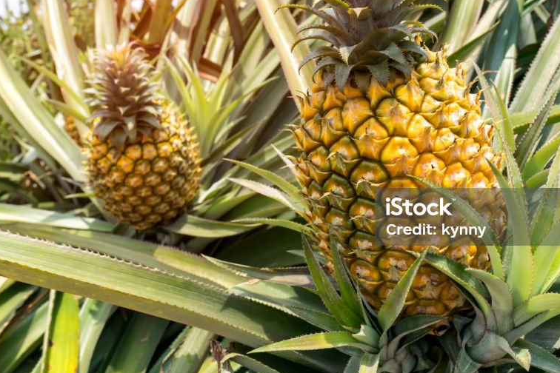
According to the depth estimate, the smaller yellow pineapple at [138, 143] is 715 millimetres from the camera.
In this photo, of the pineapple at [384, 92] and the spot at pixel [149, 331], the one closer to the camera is the pineapple at [384, 92].
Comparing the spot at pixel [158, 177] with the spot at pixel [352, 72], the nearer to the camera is the spot at pixel [352, 72].
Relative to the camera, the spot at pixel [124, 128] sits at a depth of 714 millimetres.
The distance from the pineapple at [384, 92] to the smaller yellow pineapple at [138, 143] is 367 millimetres.
